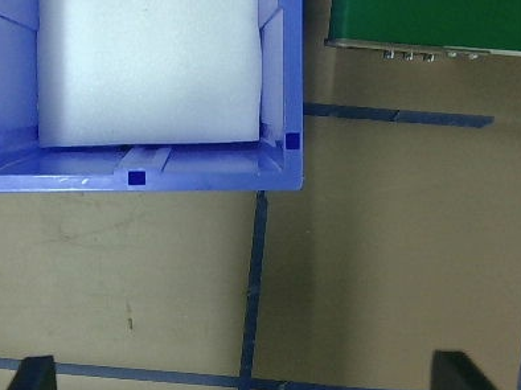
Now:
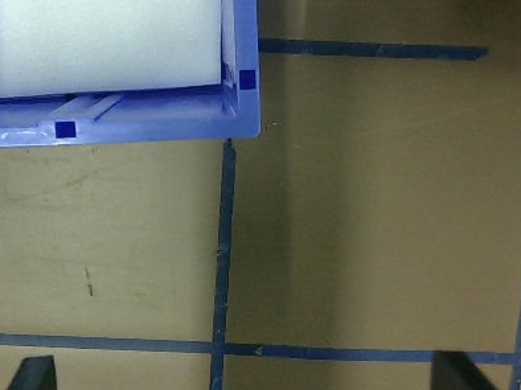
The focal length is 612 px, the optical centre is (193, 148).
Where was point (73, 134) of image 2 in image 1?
[143, 182]
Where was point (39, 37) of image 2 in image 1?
[102, 95]
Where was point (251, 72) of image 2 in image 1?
[296, 134]
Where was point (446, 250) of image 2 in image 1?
[455, 298]
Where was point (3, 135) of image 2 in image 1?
[83, 181]
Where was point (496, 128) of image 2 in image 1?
[500, 189]
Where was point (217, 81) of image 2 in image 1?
[255, 138]
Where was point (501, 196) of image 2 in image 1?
[505, 250]
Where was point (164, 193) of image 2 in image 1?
[202, 237]
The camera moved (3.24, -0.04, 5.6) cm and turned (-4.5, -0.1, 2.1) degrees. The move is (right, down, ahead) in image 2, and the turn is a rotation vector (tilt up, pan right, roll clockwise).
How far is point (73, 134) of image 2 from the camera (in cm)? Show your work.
Same point in image 1: (143, 182)
Lens distortion: small
Corrected for the turn = (143, 182) rotated by (4.5, 0.1, -2.1) degrees = (145, 136)
Parallax in x = 145 − 73 = 72 px
Pixels from centre = 145 − 193 = -48 px
Depth = (focal length × move right − pixels from centre × move ahead) / parallax = (612 × 3.24 − (-48) × 5.6) / 72 = (1982.88 − (-268.8)) / 72 = 2251.68 / 72 = 31.3 cm
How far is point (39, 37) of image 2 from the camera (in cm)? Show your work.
Same point in image 1: (102, 95)
Lens distortion: small
Corrected for the turn = (102, 95) rotated by (4.5, 0.1, -2.1) degrees = (99, 50)
Parallax in x = 99 − 39 = 60 px
Pixels from centre = 99 − 193 = -94 px
Depth = (focal length × move right − pixels from centre × move ahead) / parallax = (612 × 3.24 − (-94) × 5.6) / 60 = (1982.88 − (-526.4)) / 60 = 2509.28 / 60 = 41.8 cm
